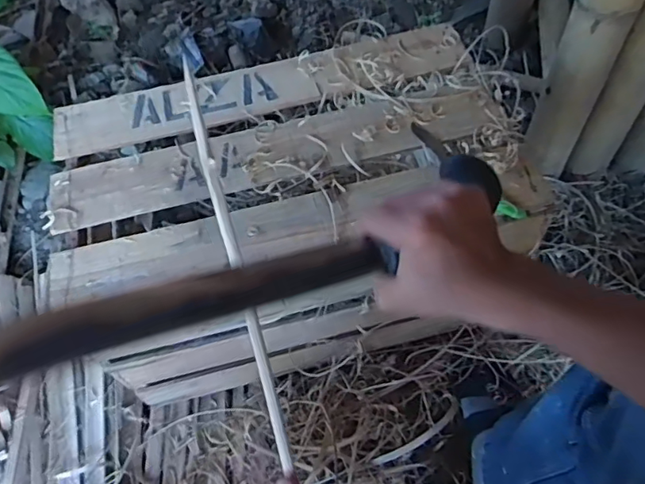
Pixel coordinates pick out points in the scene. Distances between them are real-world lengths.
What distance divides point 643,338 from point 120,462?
0.757 meters

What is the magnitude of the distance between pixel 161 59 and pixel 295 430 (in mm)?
979

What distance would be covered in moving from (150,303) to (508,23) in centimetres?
119.6

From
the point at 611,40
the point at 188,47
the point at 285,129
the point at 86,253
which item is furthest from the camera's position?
the point at 188,47

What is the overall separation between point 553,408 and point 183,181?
0.496 metres

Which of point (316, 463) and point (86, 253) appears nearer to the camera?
point (86, 253)

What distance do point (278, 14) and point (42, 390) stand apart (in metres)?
1.070

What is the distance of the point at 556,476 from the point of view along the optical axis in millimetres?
548

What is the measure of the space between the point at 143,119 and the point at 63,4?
930 millimetres

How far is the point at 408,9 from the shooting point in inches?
53.24

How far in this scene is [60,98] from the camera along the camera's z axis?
1.279 metres

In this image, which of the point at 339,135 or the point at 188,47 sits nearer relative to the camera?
the point at 339,135

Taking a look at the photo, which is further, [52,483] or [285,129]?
[52,483]

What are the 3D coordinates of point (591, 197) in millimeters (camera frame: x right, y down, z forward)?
(467, -78, 950)

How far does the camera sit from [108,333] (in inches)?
12.16

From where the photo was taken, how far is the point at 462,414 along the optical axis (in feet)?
2.626

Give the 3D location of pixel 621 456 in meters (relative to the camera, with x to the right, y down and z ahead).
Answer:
(0.237, 0.170, 0.434)

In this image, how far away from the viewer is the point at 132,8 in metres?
1.401

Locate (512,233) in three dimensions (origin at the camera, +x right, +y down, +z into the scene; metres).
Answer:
(0.225, -0.010, 0.643)

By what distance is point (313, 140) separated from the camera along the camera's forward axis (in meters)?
0.669

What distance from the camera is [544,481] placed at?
570 millimetres

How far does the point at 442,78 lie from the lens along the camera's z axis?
2.341 ft

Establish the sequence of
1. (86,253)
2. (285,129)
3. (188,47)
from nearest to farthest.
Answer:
(86,253), (285,129), (188,47)
